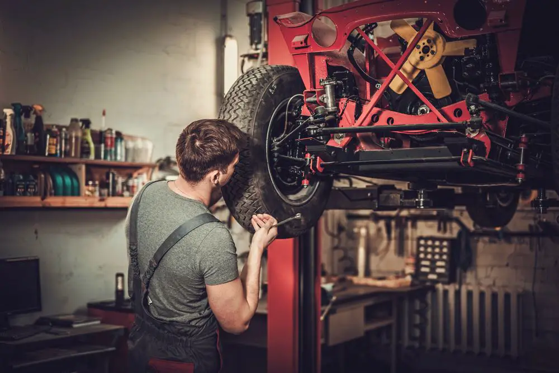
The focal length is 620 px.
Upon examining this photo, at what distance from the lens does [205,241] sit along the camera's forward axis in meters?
2.05

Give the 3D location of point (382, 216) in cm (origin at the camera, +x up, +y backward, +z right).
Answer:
(-31, -648, 107)

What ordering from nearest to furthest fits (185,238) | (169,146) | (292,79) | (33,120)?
(185,238) < (292,79) < (33,120) < (169,146)

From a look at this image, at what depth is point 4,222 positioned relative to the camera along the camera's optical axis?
165 inches

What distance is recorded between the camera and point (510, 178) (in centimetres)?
279

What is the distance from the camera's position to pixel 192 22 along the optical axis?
5.91 m

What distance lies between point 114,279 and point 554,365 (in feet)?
12.5

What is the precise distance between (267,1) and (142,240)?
6.18 feet

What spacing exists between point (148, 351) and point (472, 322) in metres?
4.49

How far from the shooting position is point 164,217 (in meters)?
2.13

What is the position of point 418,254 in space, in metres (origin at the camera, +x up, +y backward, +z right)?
(-0.67, -6.12, 1.37)

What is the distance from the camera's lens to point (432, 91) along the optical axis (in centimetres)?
258

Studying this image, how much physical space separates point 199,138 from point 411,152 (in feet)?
2.52

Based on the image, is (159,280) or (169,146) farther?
(169,146)

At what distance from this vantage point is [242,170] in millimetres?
2406

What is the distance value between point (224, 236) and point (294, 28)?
0.96 metres

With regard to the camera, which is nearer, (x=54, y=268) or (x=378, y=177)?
(x=378, y=177)

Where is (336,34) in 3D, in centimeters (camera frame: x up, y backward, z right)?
(60, -245, 23)

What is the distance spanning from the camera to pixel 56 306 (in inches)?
181

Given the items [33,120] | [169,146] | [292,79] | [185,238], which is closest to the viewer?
[185,238]

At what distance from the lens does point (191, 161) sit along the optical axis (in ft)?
6.89

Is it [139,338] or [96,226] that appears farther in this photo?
[96,226]

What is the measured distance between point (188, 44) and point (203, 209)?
4.05 m
